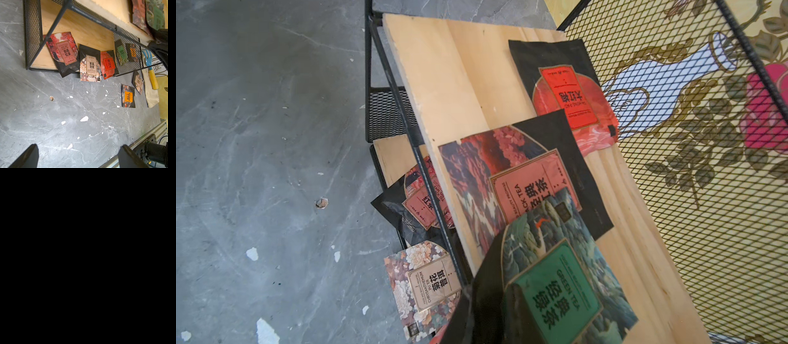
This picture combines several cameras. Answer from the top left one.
Distance from the fingertips to the Earl Grey bag seen at <64, 52>: 197 mm.
The floral chrysanthemum bag seen at <90, 68> lies roughly 219 mm from the fingertips.
